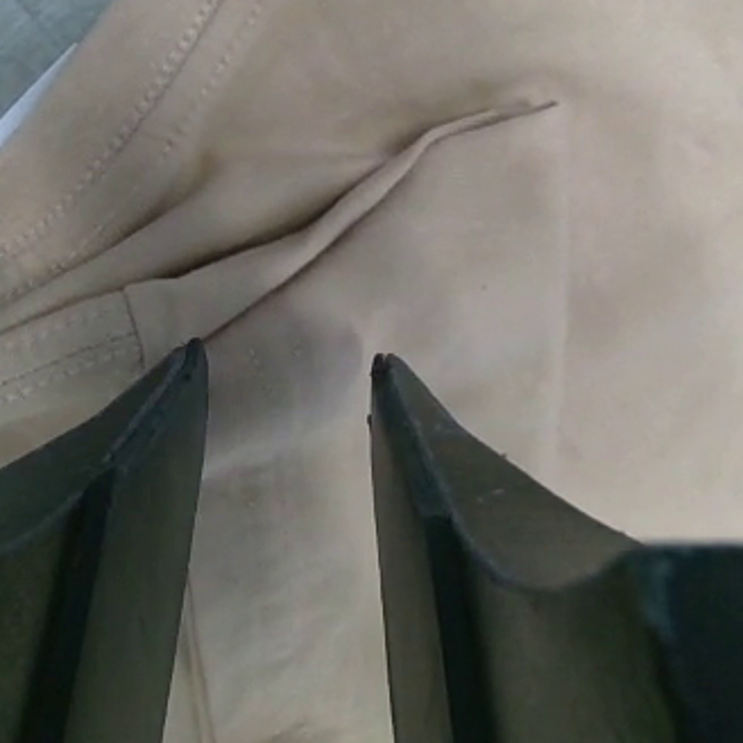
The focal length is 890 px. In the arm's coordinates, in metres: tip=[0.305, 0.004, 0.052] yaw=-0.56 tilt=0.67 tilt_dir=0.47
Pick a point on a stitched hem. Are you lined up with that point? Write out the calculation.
Stitched hem: at (216, 14)
Where the gripper would land if lowered vertically: (242, 316)
Error right in the picture ≈ 0.000 m
Error up in the picture ≈ 0.057 m
Picture right, in the arm's axes = (cos(yaw), sin(yaw)) = (cos(-0.56), sin(-0.56)) = (0.847, -0.531)
Picture up, in the arm's axes = (-sin(yaw), cos(yaw)) = (0.531, 0.847)
Move = error right × picture right + error up × picture up = 0.000 × (0.847, -0.531) + 0.057 × (0.531, 0.847) = (0.030, 0.048) m
Goal = tip + move = (0.305, 0.004) + (0.030, 0.048) = (0.335, 0.052) m
Distance to move = √(0.030² + 0.048²) = 0.057 m
Lined up (within 0.02 m)? 0.057 ≥ 0.02, so no
